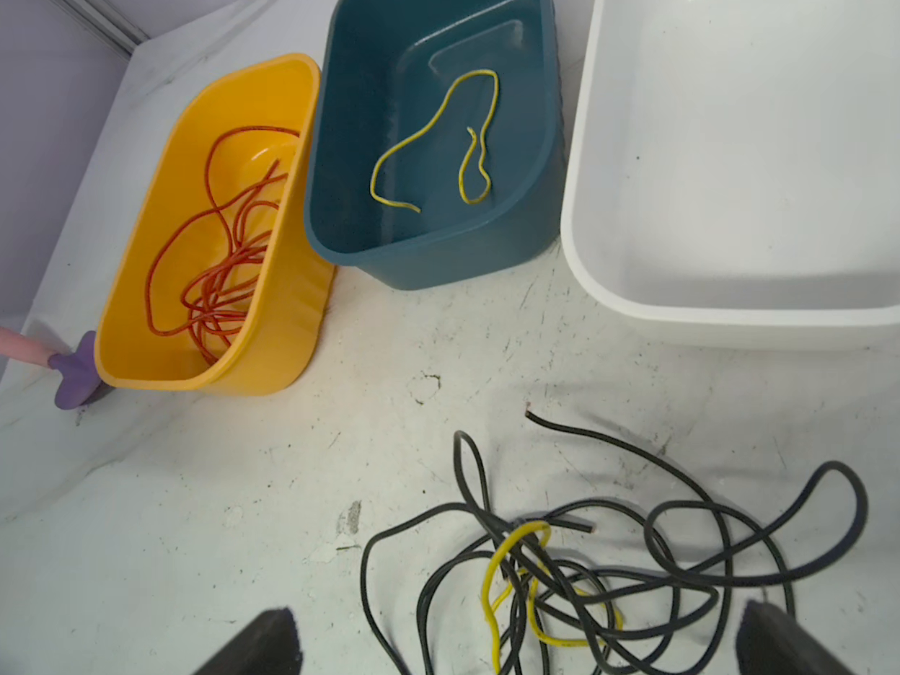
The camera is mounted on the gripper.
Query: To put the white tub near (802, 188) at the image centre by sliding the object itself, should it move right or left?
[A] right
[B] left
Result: B
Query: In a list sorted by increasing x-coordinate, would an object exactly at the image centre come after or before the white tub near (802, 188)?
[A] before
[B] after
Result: A
